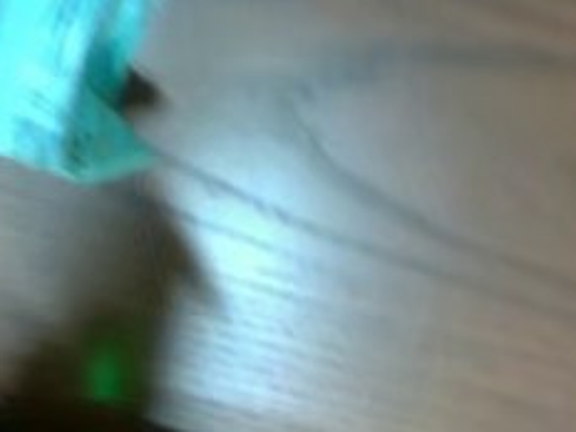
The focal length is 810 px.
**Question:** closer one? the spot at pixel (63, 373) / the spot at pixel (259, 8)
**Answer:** the spot at pixel (259, 8)

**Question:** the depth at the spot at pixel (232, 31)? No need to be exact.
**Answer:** approximately 24cm

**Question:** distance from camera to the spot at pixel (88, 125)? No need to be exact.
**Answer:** approximately 22cm

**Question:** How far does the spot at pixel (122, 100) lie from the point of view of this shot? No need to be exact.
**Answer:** approximately 25cm

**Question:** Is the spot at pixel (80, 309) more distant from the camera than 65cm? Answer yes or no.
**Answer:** no

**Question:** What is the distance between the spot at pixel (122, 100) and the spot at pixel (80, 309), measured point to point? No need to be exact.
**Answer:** approximately 9cm

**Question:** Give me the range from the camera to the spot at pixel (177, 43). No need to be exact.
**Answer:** approximately 24cm

